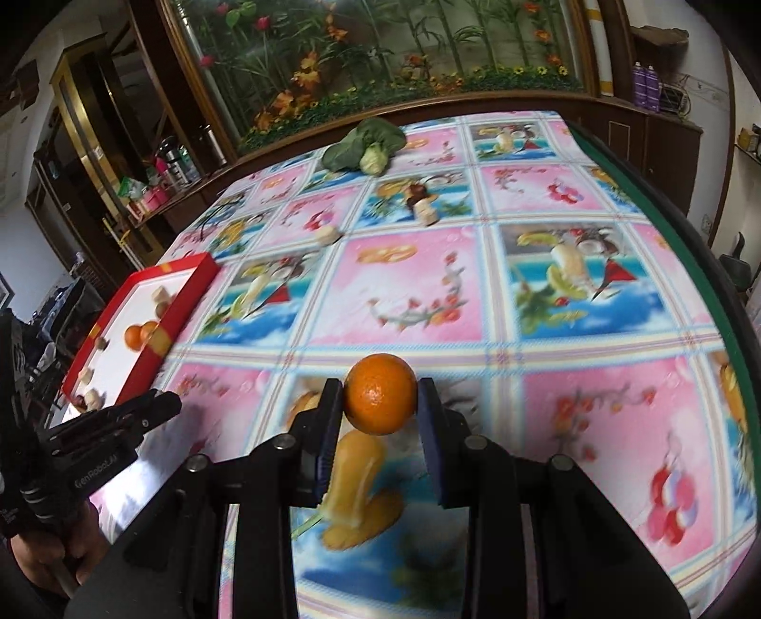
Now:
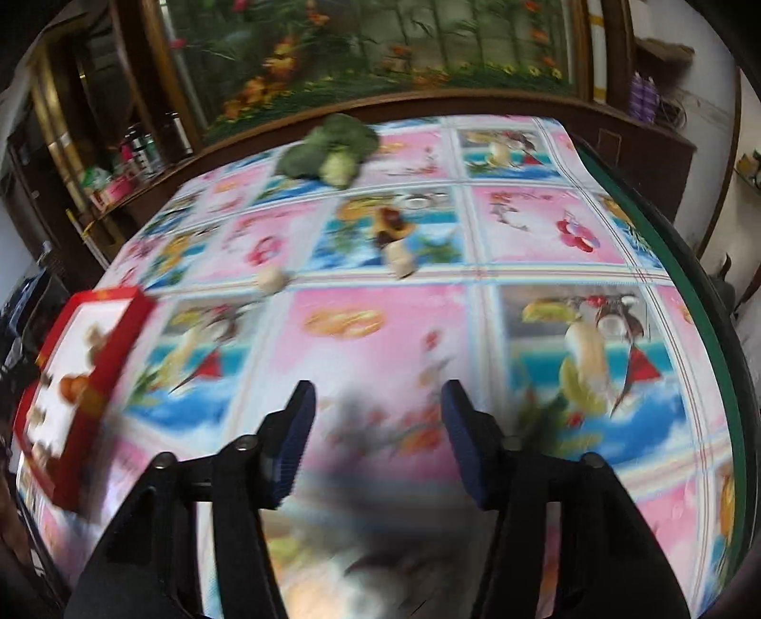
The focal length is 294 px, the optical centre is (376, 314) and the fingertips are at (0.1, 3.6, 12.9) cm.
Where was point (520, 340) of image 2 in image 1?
[516, 255]
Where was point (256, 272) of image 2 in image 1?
[313, 234]
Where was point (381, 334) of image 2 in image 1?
[414, 258]
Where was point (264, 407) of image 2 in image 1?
[327, 311]
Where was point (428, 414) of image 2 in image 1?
[450, 300]
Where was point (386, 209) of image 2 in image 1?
[414, 185]
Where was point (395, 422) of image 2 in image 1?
[427, 306]
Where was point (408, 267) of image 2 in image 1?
[432, 217]
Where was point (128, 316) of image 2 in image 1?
[198, 275]
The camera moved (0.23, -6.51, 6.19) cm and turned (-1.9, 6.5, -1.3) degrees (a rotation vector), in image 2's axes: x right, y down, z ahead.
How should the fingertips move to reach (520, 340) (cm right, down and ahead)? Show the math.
Match in image 1: (516, 255)
Lens distortion: too large to triangulate
Depth by eye ≈ 15.4 cm
Right of the camera ≈ 8.3 cm
Down from the camera ≈ 1.5 cm
Offset = (right, down, depth) - fingertips = (8.3, 1.5, 15.4) - (0.1, 3.6, 12.9) = (8.2, -2.1, 2.5) cm
Between the fingers? no
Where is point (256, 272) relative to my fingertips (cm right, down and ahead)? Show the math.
Match in image 1: (313, 234)
Lens distortion: small
With the camera's turn undone = (313, 234) rotated by (1.9, -6.5, 1.3) degrees = (278, 219)
Disparity in y = 219 - 272 = -53 px
Pixels from centre = 219 - 314 = -95 px
Depth = (focal length * move down - pixels from centre * move ahead) / disparity = (294 * (-6.51) - (-95) * 6.19) / (-53) = (-1913.94 - (-588.05)) / (-53) = -1325.89 / (-53) = 25.0 cm
Right of the camera ≈ -10.9 cm
Down from the camera ≈ -3.8 cm
Offset = (right, down, depth) - fingertips = (-10.9, -3.8, 25.0) - (0.1, 3.6, 12.9) = (-11.0, -7.4, 12.1) cm
Between the fingers? no
